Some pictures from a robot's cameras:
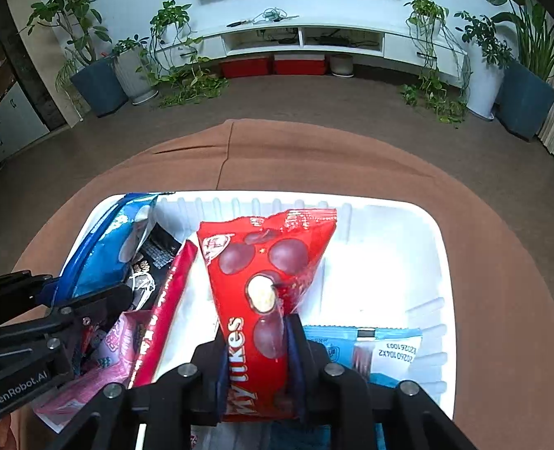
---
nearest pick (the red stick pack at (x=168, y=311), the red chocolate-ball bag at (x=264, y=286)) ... the red chocolate-ball bag
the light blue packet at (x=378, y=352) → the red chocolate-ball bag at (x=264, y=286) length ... 0.062 meters
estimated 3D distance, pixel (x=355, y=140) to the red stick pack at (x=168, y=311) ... 0.232 meters
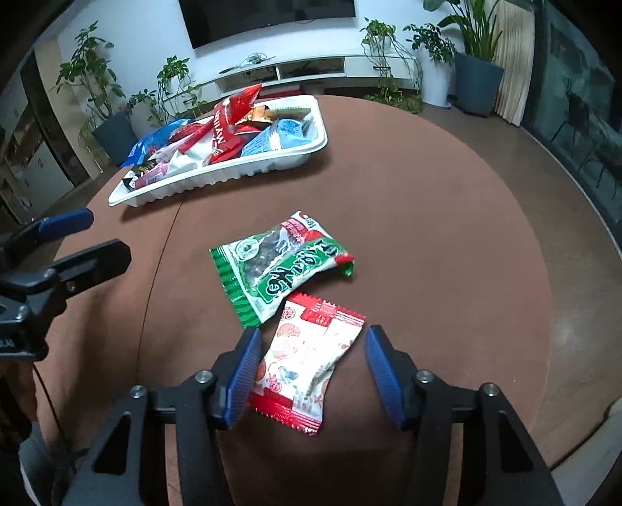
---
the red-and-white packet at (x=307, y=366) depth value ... 0.109 meters
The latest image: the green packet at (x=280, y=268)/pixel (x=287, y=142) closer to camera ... the green packet at (x=280, y=268)
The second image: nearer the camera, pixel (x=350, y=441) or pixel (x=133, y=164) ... pixel (x=350, y=441)
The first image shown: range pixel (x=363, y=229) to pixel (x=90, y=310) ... 0.178 meters
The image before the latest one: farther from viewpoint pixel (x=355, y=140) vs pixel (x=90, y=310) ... pixel (x=355, y=140)
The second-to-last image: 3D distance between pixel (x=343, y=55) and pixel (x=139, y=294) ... 1.782 meters
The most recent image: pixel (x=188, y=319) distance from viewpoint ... 0.146 meters
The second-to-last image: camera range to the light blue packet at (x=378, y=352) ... 0.099 meters
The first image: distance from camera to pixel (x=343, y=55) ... 1.361 meters
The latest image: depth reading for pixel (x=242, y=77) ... 1.427 meters
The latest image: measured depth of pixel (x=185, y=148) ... 0.225 meters
